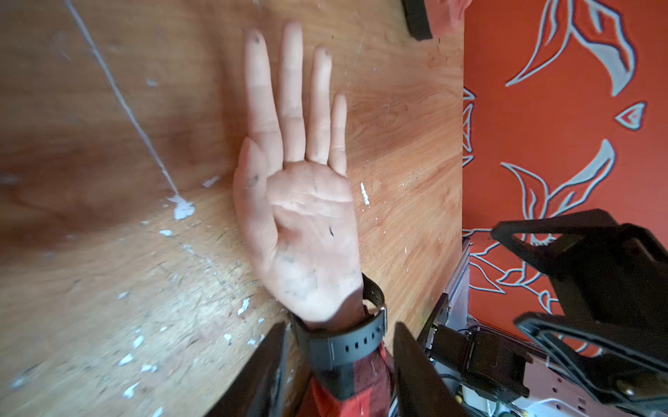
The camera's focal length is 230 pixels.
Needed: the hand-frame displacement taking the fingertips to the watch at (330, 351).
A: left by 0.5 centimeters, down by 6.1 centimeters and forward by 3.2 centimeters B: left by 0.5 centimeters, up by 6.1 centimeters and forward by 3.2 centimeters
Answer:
A: left by 0.5 centimeters, down by 6.1 centimeters and forward by 3.2 centimeters
